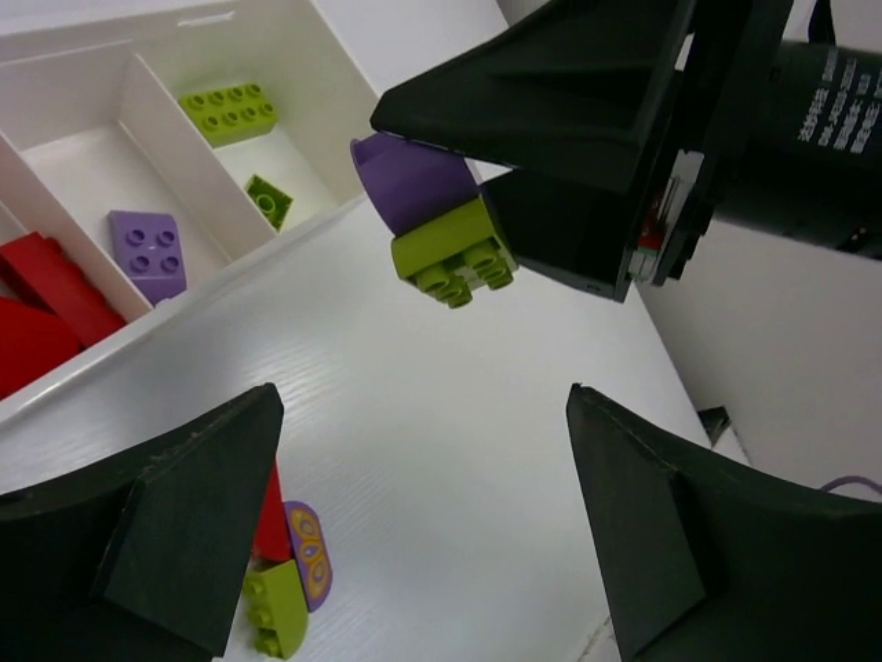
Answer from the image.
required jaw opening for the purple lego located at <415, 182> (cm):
2.7
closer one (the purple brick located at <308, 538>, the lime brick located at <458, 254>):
lime brick
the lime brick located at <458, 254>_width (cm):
3.1
